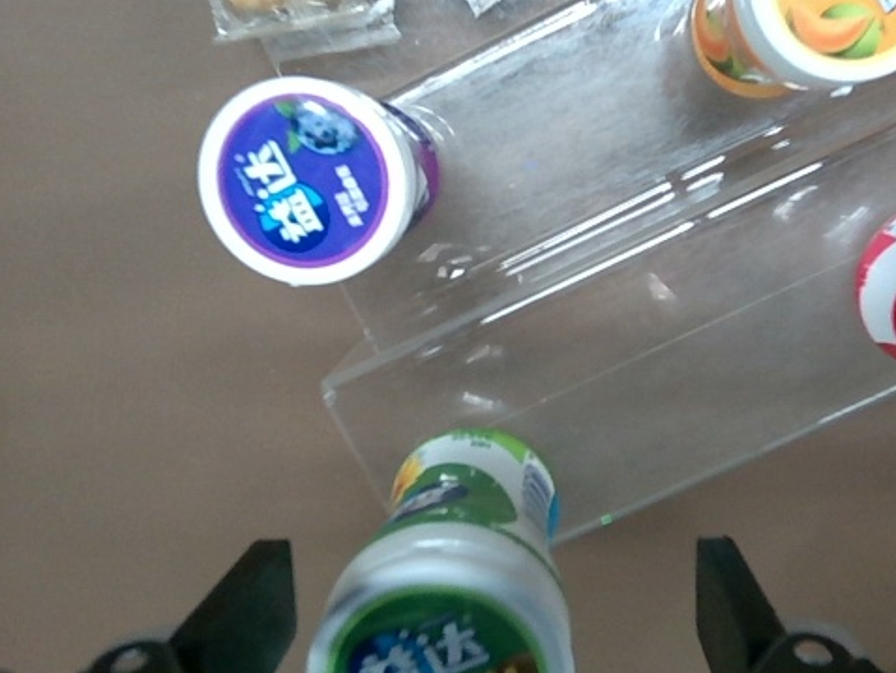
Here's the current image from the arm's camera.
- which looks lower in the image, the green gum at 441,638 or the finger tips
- The green gum at 441,638.
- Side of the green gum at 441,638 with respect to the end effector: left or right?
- Left.
